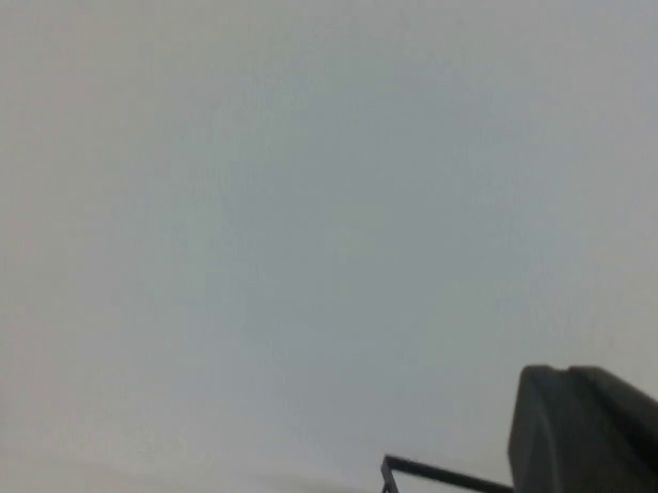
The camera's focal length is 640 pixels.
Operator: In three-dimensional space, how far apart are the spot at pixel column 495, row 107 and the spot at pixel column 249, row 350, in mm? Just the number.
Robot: 281
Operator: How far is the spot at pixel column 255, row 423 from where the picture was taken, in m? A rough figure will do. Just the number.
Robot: 0.57
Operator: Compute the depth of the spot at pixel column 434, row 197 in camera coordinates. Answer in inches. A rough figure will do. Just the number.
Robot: 21
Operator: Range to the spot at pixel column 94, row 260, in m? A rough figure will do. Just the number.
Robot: 0.52
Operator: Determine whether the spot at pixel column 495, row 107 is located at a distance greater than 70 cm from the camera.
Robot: no
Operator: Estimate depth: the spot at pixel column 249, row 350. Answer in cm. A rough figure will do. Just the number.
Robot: 55
